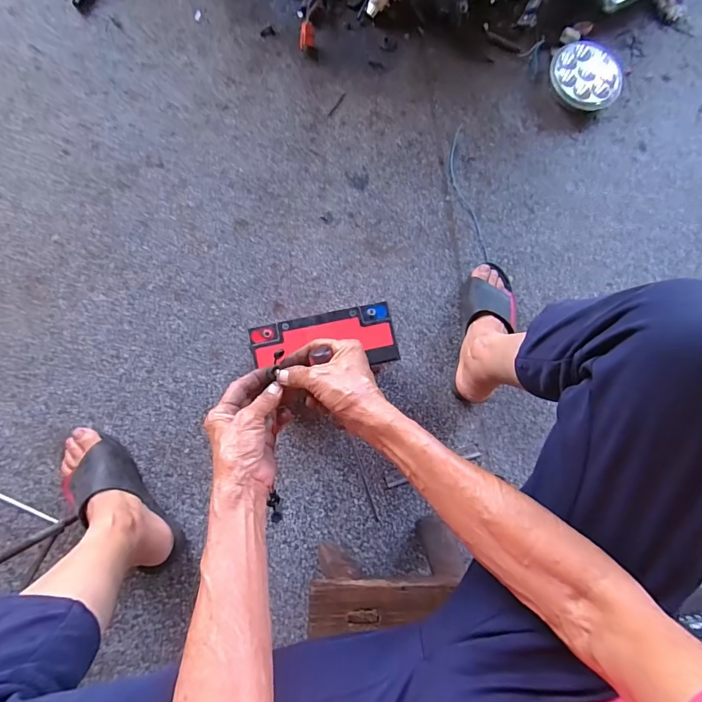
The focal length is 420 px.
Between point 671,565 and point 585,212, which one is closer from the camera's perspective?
point 671,565

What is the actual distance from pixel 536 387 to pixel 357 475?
0.338m

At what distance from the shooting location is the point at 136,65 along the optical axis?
71.7 centimetres

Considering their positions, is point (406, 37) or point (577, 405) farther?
point (406, 37)

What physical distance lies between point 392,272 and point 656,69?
2.145ft

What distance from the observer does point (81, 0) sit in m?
0.709

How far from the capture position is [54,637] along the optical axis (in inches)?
12.47

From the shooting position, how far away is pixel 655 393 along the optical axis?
26.1 centimetres

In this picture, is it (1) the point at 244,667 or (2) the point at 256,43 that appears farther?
(2) the point at 256,43

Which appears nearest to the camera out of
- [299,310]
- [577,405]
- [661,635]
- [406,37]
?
[661,635]

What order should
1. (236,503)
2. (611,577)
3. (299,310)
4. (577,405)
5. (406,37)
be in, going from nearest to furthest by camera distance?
(611,577), (577,405), (236,503), (299,310), (406,37)

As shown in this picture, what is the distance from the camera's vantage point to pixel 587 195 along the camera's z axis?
2.463ft

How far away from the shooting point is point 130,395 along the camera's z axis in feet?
2.111

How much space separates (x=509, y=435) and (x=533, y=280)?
0.271 meters

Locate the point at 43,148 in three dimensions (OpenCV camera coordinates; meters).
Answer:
(-0.506, -0.333, 0.683)

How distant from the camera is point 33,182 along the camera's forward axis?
2.213ft

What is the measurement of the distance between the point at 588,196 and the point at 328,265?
490 mm

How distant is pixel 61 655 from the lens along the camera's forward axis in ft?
1.026

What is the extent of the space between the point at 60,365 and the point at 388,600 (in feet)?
1.905

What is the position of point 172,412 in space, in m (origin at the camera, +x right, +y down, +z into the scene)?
(-0.277, 0.096, 0.644)

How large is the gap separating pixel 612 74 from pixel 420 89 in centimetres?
34.4

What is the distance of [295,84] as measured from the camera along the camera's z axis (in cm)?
73.5

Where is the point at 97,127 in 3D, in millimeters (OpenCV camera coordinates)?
(-428, -376, 700)
